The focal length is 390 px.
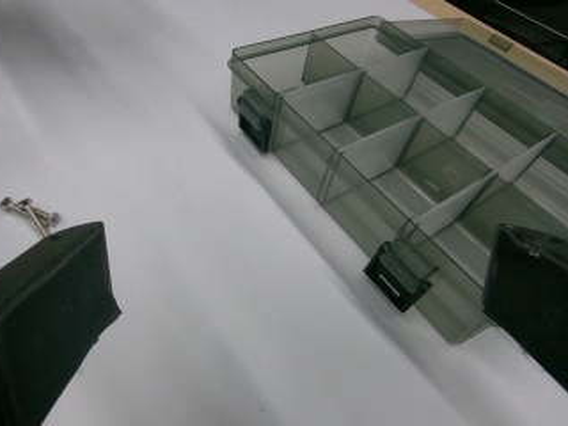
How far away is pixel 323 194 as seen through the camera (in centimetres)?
20.9

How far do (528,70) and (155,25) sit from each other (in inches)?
12.67

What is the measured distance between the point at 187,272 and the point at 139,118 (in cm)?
11.5

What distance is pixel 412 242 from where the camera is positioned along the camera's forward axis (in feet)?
0.546

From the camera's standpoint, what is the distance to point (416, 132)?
0.725 ft

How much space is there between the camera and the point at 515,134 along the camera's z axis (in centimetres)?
24.4

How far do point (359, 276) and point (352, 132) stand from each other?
0.355ft

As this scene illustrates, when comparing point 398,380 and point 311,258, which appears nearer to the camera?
point 398,380

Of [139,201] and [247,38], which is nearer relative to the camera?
[139,201]

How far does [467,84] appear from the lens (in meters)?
0.254

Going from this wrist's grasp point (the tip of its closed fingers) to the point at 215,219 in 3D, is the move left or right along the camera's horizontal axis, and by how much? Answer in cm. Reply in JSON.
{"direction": "left", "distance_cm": 3.9}

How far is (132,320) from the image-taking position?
162mm

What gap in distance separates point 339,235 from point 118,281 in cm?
11.3

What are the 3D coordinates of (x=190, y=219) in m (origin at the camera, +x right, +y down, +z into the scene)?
(-0.049, 0.003, 0.199)

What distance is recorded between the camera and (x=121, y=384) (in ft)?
0.481

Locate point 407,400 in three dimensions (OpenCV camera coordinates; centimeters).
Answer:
(5.1, 7.8, 16.3)

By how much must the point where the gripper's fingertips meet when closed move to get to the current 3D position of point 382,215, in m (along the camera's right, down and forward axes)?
(0.041, -0.005, 0.064)

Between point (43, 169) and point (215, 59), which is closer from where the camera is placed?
point (43, 169)

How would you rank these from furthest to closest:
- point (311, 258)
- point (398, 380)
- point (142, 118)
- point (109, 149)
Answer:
point (142, 118), point (109, 149), point (311, 258), point (398, 380)

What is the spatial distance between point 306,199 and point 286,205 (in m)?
0.012

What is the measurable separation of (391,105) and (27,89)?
22.8cm

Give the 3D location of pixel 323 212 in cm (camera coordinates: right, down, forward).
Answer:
(2.2, -0.1, 21.7)

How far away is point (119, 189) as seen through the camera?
0.666 ft

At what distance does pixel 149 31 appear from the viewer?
0.301m

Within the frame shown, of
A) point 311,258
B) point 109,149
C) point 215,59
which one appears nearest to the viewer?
point 311,258

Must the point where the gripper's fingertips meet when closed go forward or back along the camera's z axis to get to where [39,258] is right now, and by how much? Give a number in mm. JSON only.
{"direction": "back", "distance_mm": 45}

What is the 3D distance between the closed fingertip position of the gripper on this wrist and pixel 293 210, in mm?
102
